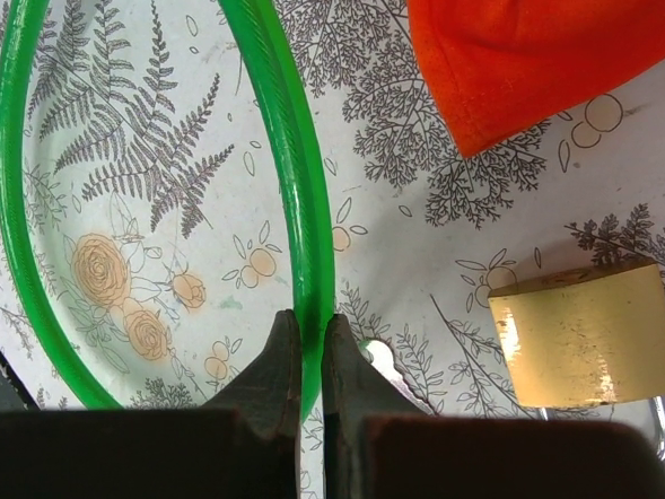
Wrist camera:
Between the spot at (x=397, y=366) and the spot at (x=513, y=234), the one that comes first in depth is the spot at (x=513, y=234).
Measured in 3D, the distance from the spot at (x=88, y=333) to the spot at (x=177, y=268) is 7.9 centimetres.
The spot at (x=62, y=26) lies at roughly 22.2 centimetres from the camera.
Between the spot at (x=365, y=32) and the spot at (x=194, y=268), the more distant from the lens is the spot at (x=194, y=268).
Between the spot at (x=177, y=268) and the spot at (x=88, y=333), the one lying at greater depth is the spot at (x=88, y=333).
